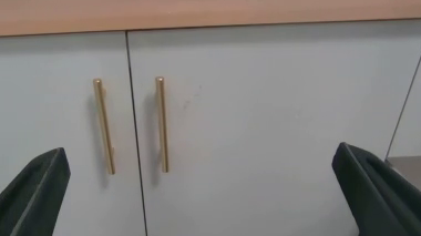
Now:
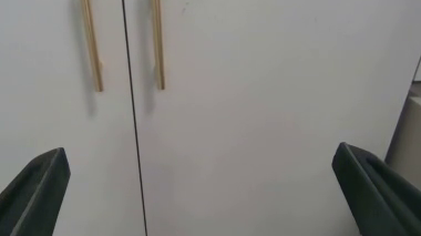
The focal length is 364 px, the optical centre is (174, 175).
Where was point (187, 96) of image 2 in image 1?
[188, 172]
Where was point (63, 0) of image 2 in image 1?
[81, 101]
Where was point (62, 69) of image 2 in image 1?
[79, 153]
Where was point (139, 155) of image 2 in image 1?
[145, 218]
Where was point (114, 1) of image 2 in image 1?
[125, 101]
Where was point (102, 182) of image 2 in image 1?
out of view
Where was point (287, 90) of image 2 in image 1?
[276, 164]
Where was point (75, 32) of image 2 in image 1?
[91, 125]
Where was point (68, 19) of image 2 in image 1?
[84, 115]
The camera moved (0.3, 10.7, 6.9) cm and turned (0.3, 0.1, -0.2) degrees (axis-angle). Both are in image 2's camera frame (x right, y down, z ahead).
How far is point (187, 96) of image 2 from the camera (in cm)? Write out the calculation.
Match in image 1: (188, 172)
Lens distortion: small
Corrected for the turn = (188, 172) rotated by (-0.3, -0.1, 0.2) degrees = (187, 174)
Shift in y = 174 - 96 = 78 px
Pixels from centre = 174 - 175 = -1 px
Depth = (focal length * move down - pixels from centre * move ahead) / shift = (364 * 10.7 - (-1) * 6.9) / 78 = (3894.8 - (-6.9)) / 78 = 3901.7 / 78 = 50.0 cm
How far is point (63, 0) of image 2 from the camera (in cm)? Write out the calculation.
Match in image 1: (81, 101)
Lens distortion: small
Corrected for the turn = (81, 101) rotated by (-0.3, -0.1, 0.2) degrees = (81, 103)
Shift in y = 103 - 0 = 103 px
Pixels from centre = 103 - 175 = -72 px
Depth = (focal length * move down - pixels from centre * move ahead) / shift = (364 * 10.7 - (-72) * 6.9) / 103 = (3894.8 - (-496.8)) / 103 = 4391.6 / 103 = 42.6 cm
